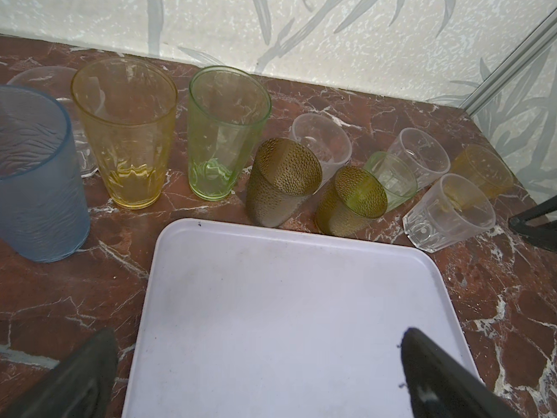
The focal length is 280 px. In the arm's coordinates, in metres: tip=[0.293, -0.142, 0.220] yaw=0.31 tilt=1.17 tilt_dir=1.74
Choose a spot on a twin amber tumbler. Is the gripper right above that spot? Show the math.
Twin amber tumbler: at (115, 88)
Where the gripper would land: (188, 396)
Gap right in the picture ≈ -0.115 m
Gap up in the picture ≈ 0.217 m
Picture right, in the arm's axes = (cos(yaw), sin(yaw)) = (cos(0.31), sin(0.31)) = (0.952, 0.305)
Picture up, in the arm's axes = (-sin(yaw), cos(yaw)) = (-0.305, 0.952)
Move = gap right × picture right + gap up × picture up = -0.115 × (0.952, 0.305) + 0.217 × (-0.305, 0.952) = (-0.176, 0.172) m
Target = tip + move = (0.293, -0.142) + (-0.176, 0.172) = (0.117, 0.030) m
Length of the move = √((-0.176)² + 0.172²) = 0.246 m
Lined up (within 0.02 m)? 0.246 ≥ 0.02, so no
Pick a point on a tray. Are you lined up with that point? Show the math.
Tray: at (278, 314)
Where the gripper would land: (188, 396)
Gap right in the picture ≈ 0.087 m
Gap up in the picture ≈ 0.071 m
Picture right, in the arm's axes = (cos(yaw), sin(yaw)) = (cos(0.31), sin(0.31)) = (0.952, 0.305)
Picture up, in the arm's axes = (-sin(yaw), cos(yaw)) = (-0.305, 0.952)
Move = gap right × picture right + gap up × picture up = 0.087 × (0.952, 0.305) + 0.071 × (-0.305, 0.952) = (0.061, 0.094) m
Target = tip + move = (0.293, -0.142) + (0.061, 0.094) = (0.354, -0.048) m
Length of the move = √(0.061² + 0.094²) = 0.112 m
Lined up (within 0.02 m)? 0.112 ≥ 0.02, so no
